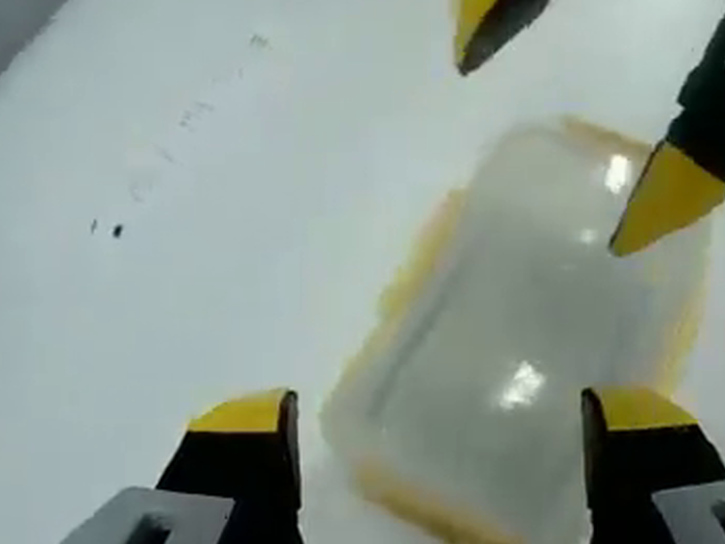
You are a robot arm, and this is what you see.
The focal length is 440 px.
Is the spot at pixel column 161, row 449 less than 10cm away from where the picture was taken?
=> no
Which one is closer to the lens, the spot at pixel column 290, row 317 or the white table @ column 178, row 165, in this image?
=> the spot at pixel column 290, row 317
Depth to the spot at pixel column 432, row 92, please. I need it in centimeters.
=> ~28.5cm
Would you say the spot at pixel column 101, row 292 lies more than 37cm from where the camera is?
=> no
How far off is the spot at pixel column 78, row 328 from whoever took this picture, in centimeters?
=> ~29.1cm
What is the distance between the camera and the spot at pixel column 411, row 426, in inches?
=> ~8.5in
